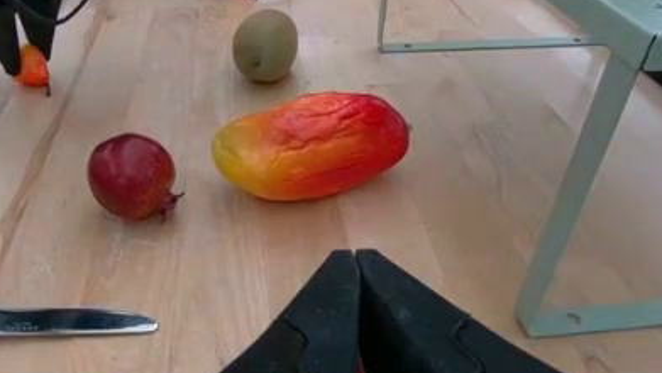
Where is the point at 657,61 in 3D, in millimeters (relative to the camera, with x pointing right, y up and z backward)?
(105, 40, -180)

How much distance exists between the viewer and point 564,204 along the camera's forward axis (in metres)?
0.230

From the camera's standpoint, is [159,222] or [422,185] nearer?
[159,222]

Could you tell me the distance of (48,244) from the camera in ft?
0.978

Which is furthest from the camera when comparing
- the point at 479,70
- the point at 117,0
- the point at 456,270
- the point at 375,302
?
the point at 117,0

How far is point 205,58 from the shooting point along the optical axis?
1.593 ft

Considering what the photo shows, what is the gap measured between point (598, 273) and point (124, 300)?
254 millimetres

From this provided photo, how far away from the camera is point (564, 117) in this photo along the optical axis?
17.06 inches

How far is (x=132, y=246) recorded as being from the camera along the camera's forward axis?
0.301m

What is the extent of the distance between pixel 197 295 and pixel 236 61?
0.227m

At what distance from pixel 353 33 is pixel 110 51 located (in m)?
0.233

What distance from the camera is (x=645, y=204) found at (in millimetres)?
358

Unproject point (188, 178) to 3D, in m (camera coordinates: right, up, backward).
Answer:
(-0.093, 0.005, -0.351)

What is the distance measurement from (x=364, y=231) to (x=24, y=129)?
26.0 centimetres

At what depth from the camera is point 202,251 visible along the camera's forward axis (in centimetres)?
30.2

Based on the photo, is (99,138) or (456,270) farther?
(99,138)

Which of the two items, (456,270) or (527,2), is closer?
(456,270)

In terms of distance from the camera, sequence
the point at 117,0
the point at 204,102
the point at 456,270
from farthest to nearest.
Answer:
1. the point at 117,0
2. the point at 204,102
3. the point at 456,270

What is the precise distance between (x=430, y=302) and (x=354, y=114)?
0.256m

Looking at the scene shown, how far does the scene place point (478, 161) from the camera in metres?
0.383

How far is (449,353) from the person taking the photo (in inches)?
2.56

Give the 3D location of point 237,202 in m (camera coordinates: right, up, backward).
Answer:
(-0.058, -0.010, -0.336)

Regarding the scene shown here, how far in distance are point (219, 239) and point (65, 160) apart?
0.135 m
